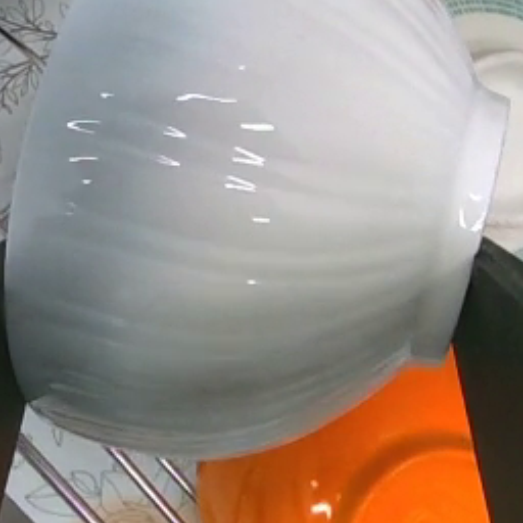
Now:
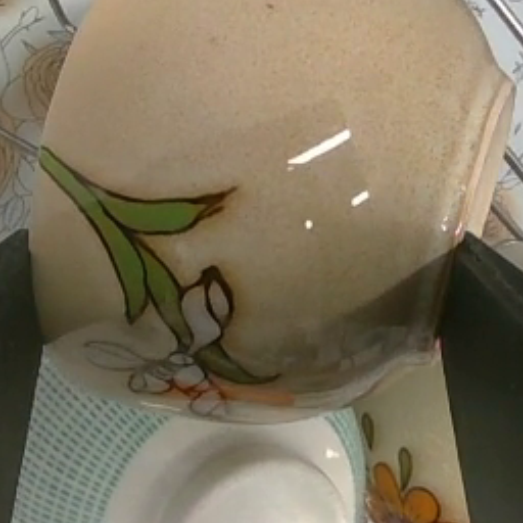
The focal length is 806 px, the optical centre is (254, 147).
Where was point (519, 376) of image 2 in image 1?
on the gripper
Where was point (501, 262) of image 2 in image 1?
on the gripper
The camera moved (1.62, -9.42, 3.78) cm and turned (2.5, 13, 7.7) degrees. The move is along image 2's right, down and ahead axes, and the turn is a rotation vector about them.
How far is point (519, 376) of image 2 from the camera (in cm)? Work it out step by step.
Match in image 1: it moves with the camera, so can't triangulate
Depth by eye ≈ 10.4 cm
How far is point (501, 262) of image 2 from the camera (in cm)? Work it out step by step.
Match in image 1: it moves with the camera, so can't triangulate
Depth by eye ≈ 12.4 cm
